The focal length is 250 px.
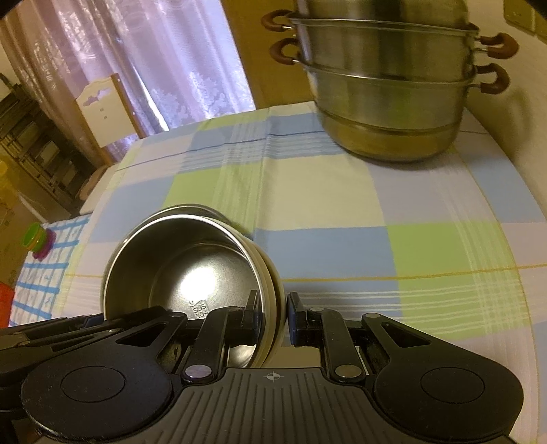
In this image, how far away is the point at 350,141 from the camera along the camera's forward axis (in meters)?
0.35

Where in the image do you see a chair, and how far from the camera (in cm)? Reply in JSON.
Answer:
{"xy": [102, 112], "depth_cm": 109.2}

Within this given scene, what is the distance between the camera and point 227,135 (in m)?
0.51

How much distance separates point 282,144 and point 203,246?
0.33 meters

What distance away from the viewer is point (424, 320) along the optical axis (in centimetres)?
22.4

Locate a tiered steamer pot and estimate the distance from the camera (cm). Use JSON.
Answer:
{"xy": [389, 95], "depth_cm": 25.4}

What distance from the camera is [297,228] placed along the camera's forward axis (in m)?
0.33

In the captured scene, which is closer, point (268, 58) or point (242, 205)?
point (242, 205)

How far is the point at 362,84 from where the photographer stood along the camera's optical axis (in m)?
0.26

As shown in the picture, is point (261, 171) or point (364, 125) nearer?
point (364, 125)

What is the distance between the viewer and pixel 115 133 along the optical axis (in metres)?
1.20

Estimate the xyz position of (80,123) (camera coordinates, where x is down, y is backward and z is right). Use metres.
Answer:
(-0.890, -1.443, -1.496)

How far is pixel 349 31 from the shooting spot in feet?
0.68

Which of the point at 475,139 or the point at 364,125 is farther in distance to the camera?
the point at 475,139

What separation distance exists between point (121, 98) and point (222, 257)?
1.37 m

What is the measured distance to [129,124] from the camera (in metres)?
1.16

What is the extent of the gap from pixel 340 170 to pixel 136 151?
0.53 meters

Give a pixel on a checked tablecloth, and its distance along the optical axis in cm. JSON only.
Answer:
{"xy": [342, 205], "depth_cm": 33.6}

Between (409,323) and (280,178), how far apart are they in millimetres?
278

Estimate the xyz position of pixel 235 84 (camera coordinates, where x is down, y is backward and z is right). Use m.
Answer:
(-0.893, -1.302, -0.211)
